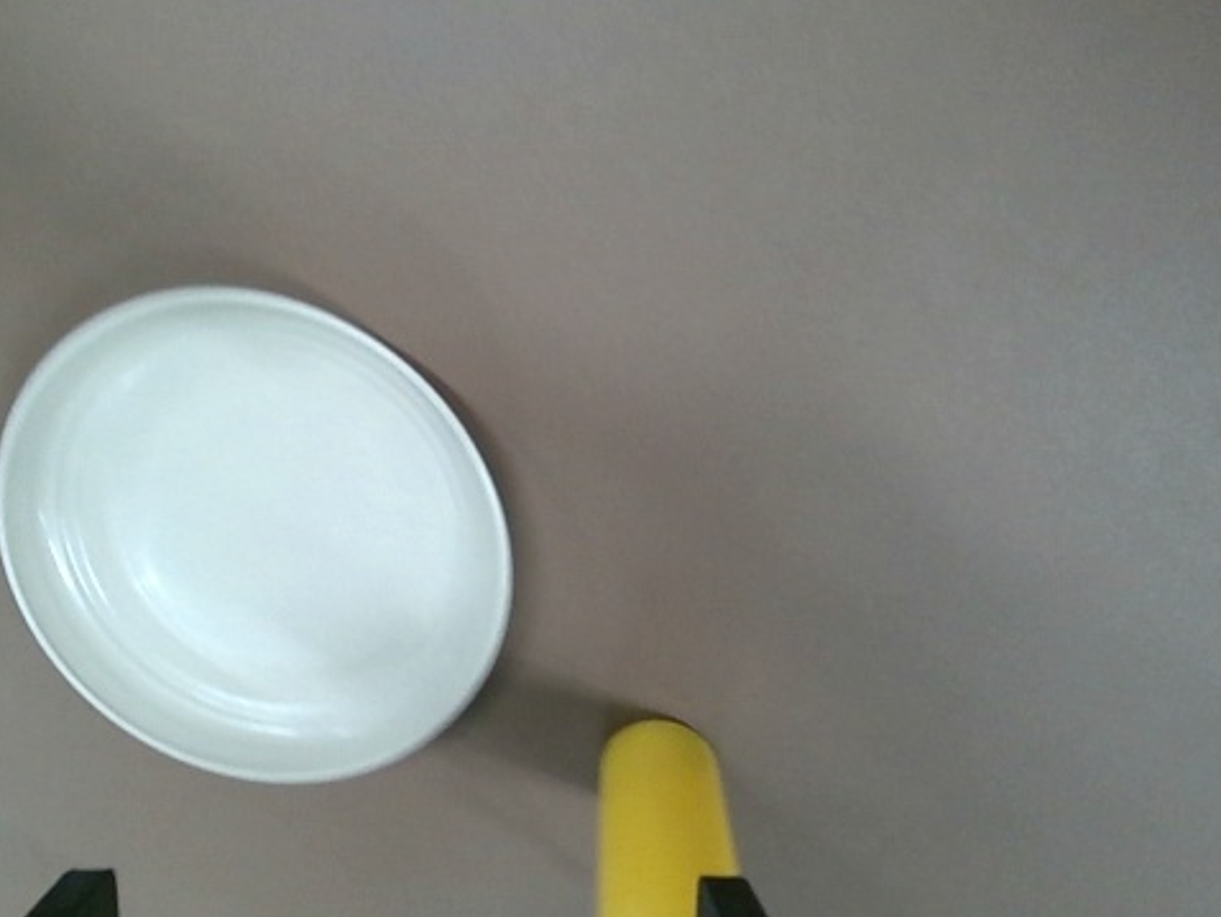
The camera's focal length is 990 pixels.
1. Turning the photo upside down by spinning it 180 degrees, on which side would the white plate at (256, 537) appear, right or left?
right
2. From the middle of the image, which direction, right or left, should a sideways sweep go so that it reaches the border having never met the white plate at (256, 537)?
right
